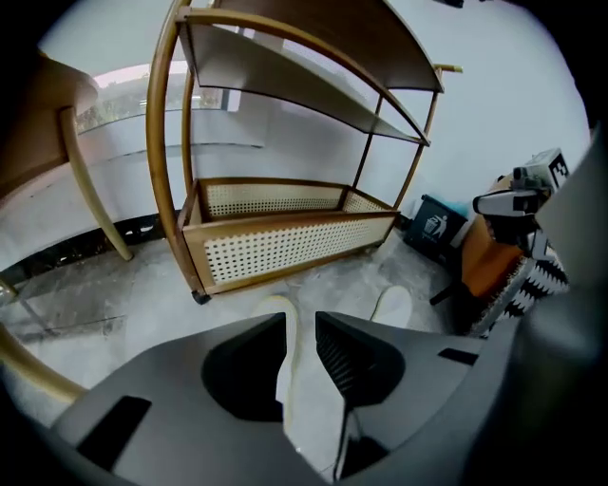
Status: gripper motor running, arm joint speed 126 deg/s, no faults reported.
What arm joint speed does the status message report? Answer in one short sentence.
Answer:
The reported arm joint speed is 126 deg/s.
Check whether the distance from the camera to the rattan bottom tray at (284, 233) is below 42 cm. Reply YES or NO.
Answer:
YES
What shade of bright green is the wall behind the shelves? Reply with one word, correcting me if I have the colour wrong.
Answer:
White
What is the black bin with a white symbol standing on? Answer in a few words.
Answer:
The grey floor
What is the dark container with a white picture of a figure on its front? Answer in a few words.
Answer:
A small trash bin
